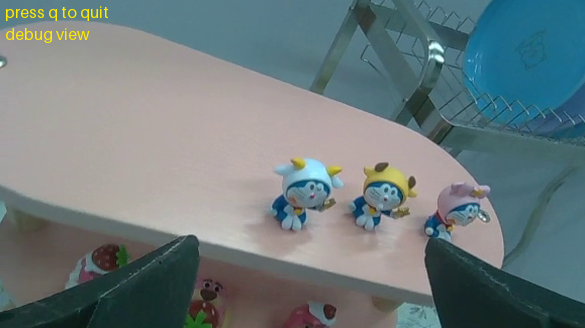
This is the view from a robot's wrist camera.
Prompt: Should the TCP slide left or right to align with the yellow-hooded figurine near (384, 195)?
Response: right

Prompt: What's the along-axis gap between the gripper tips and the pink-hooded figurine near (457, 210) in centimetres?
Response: 8.3

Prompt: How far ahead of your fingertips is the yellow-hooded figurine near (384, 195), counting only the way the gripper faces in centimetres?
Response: 7.8

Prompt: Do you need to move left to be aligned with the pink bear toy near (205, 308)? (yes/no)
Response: Yes.

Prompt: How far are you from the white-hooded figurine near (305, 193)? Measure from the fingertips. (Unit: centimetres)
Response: 7.7

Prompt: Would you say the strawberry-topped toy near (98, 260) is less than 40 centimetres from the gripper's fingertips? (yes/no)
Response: Yes.

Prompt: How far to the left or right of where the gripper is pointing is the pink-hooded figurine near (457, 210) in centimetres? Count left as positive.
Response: -9.6

